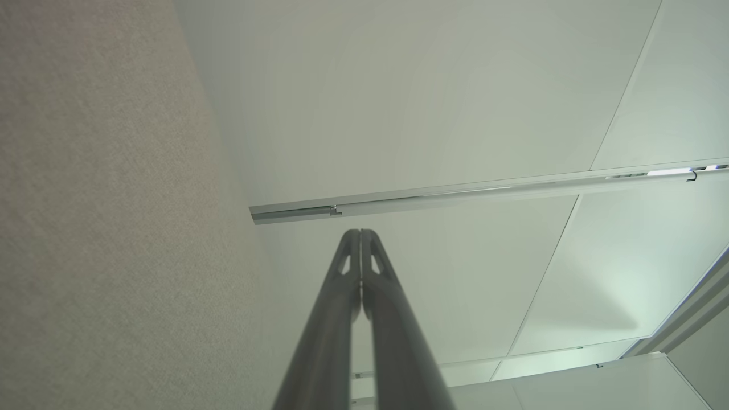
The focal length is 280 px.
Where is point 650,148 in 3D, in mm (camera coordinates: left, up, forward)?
(-840, 205, 787)

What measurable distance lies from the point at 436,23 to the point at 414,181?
0.376 m

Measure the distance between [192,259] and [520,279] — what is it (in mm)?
1140

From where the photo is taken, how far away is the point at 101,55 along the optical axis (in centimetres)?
18.3

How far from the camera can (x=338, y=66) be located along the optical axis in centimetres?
59.6

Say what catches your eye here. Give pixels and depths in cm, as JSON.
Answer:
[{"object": "silver rail", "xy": [456, 194], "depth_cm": 83.4}]

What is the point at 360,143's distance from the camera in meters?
0.705

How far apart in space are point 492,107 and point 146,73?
693 mm

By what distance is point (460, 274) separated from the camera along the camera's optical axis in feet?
3.386

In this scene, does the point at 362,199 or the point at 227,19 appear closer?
the point at 227,19

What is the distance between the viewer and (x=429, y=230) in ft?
2.971

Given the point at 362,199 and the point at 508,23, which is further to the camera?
the point at 362,199

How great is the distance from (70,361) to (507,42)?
0.804 m

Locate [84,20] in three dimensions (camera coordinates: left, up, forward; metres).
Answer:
(0.186, 0.130, 0.170)

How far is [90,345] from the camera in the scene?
0.153m

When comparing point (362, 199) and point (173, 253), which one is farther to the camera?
point (362, 199)

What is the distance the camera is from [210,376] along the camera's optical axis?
0.262 meters

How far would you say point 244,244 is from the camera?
39.4cm
